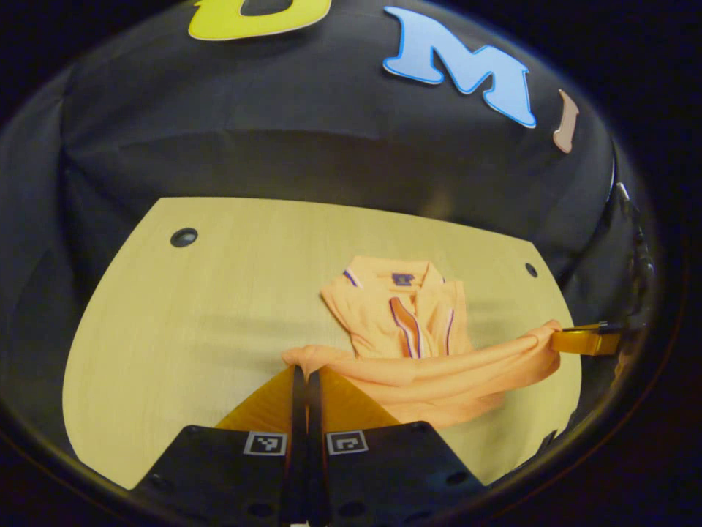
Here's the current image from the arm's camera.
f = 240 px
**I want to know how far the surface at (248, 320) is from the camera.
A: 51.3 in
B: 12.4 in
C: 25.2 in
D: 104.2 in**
B: 12.4 in

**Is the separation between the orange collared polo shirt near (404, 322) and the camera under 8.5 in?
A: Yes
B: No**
B: No

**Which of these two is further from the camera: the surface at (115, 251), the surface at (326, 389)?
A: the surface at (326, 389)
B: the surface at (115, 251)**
B: the surface at (115, 251)

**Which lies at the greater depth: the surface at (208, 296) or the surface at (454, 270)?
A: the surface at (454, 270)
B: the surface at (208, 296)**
A: the surface at (454, 270)

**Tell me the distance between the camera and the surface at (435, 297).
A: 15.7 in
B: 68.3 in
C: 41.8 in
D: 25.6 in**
A: 15.7 in

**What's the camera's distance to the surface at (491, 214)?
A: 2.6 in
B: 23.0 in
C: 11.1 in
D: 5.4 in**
B: 23.0 in

